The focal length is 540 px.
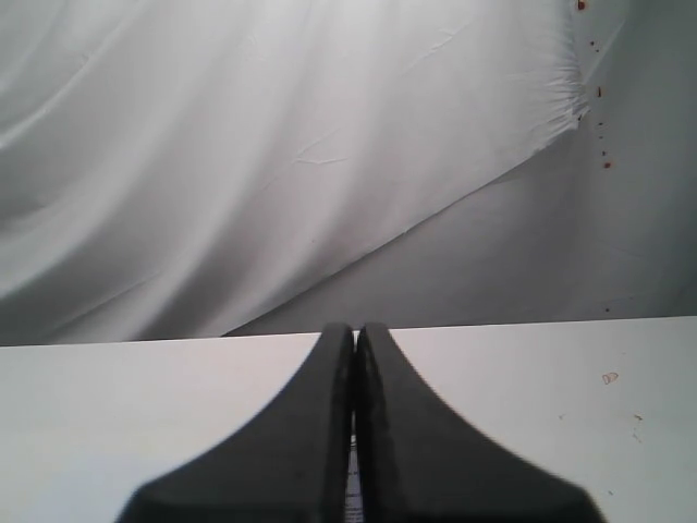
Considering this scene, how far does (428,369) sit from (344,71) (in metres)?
0.543

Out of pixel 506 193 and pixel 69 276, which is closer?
pixel 506 193

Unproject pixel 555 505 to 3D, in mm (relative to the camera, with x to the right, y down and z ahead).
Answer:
(20, 25, 52)

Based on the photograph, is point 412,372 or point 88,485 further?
point 88,485

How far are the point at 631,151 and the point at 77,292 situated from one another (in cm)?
116.1

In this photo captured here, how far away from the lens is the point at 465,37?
0.848 m

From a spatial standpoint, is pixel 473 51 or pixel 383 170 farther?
pixel 383 170

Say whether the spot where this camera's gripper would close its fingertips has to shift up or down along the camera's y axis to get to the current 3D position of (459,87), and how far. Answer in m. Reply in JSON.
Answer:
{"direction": "up", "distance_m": 0.282}

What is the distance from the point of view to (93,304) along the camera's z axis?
1.262 metres

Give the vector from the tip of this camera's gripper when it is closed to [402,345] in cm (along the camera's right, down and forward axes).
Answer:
(6.9, 10.1, 56.6)

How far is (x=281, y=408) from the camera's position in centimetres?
8.0

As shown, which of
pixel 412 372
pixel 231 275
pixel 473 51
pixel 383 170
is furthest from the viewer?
pixel 231 275

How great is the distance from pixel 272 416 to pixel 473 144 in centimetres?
87.4

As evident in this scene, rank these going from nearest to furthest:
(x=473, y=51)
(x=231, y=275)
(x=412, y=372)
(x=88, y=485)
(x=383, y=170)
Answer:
1. (x=412, y=372)
2. (x=88, y=485)
3. (x=473, y=51)
4. (x=383, y=170)
5. (x=231, y=275)

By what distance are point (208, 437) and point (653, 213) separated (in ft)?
2.447

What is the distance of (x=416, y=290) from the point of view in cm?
102.9

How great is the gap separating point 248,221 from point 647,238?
711 mm

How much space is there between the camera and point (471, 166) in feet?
3.006

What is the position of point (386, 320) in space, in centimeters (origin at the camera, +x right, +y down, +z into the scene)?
(7.7, 16.1, 107.1)

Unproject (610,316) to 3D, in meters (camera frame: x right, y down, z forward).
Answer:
(0.457, 0.132, 0.941)

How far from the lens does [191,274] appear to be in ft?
3.686

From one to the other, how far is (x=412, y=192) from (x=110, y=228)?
2.138 ft

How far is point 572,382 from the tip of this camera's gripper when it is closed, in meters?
0.490

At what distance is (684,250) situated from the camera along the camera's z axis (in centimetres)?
87.0

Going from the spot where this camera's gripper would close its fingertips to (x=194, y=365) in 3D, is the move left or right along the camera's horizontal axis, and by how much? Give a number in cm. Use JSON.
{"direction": "left", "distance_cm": 21.6}

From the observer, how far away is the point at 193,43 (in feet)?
3.182

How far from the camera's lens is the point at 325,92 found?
3.101 ft
